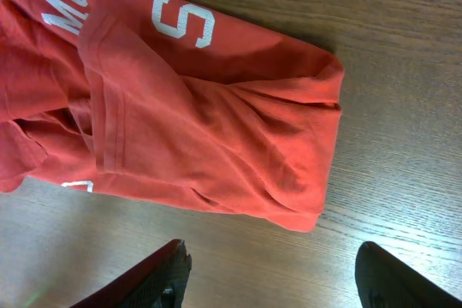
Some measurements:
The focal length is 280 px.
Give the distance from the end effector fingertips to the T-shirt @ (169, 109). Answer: 14.3 centimeters
